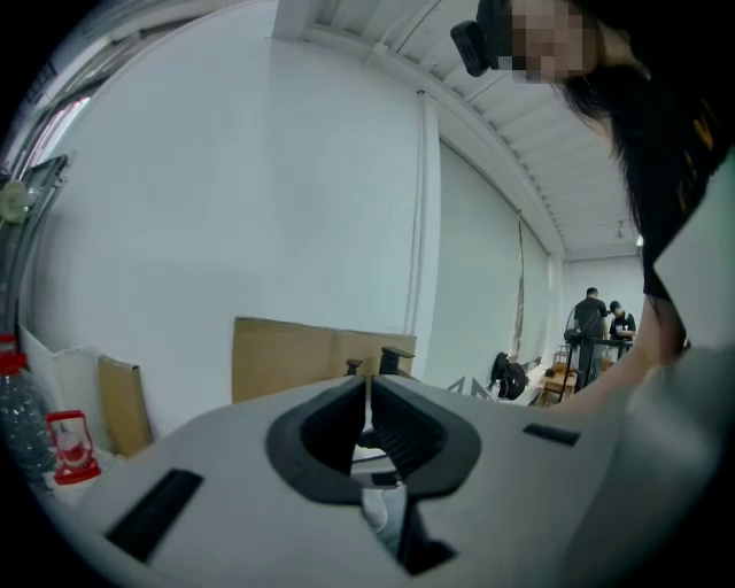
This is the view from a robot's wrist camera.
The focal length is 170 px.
When the point at [510, 325] and the point at [327, 417] are compared by distance to the camera, the closer is the point at [327, 417].
The direct distance between the point at [453, 331] and the point at [528, 288] works out to 1769 millimetres.
Seen from the camera, the point at [272, 310] lies at a depth of 459 millimetres.
Out of the point at [402, 137] and the point at [453, 331], closest to the camera is the point at [402, 137].
From the viewpoint of this photo, the point at [528, 288] is 1807 millimetres away.
